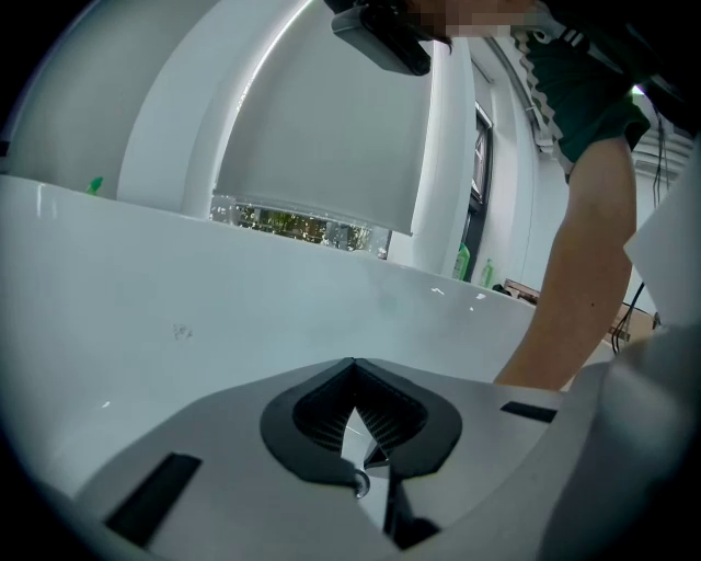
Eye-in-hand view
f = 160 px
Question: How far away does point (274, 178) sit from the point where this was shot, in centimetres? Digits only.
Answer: 44.2

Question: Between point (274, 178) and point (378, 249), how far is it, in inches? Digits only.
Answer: 24.2

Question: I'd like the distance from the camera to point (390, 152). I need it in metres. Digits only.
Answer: 0.565

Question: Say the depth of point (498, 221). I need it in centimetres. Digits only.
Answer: 96.8

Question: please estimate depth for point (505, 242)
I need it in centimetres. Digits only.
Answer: 93.0

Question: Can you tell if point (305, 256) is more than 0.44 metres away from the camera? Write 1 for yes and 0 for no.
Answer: 0

